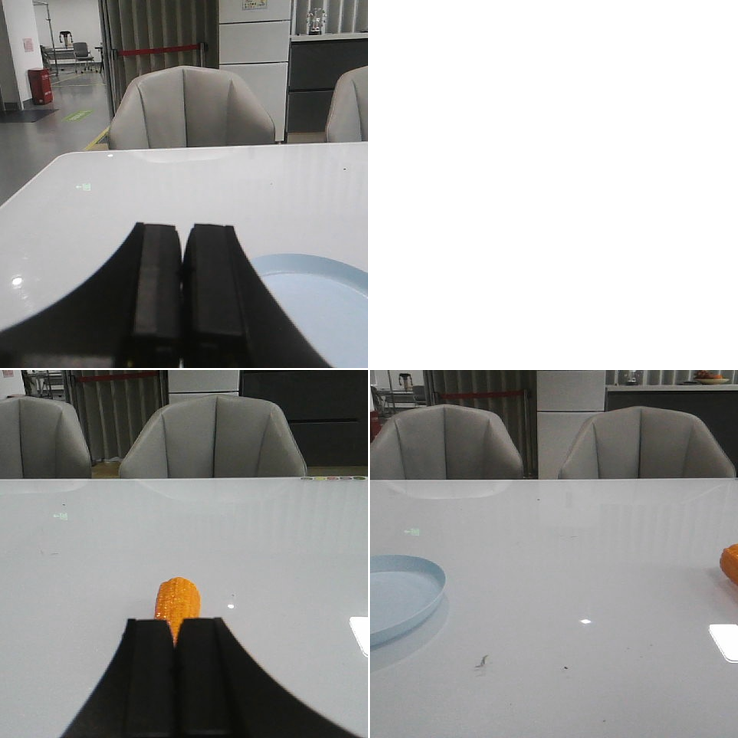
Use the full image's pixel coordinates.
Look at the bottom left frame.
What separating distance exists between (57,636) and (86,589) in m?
0.090

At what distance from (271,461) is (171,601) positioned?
2.350 feet

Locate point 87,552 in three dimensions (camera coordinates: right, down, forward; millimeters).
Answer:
(-146, -3, 568)

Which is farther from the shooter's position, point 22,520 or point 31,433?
point 31,433

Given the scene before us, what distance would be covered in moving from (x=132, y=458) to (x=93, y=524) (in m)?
0.394

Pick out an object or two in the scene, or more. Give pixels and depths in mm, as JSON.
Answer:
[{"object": "corn", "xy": [176, 596], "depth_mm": 381}]

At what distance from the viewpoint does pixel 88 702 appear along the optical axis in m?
0.080

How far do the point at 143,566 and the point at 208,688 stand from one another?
443 millimetres

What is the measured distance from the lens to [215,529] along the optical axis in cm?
63.6

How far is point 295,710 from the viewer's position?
0.078 m

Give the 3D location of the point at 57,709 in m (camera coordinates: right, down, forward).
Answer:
(-0.104, 0.128, 0.314)

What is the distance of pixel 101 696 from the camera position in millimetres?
82

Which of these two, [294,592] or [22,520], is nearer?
[294,592]

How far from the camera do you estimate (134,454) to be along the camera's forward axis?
1003 mm

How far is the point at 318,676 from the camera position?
34.4cm

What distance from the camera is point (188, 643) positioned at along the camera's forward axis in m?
0.105

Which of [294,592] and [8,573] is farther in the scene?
[8,573]

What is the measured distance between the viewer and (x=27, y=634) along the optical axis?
398mm
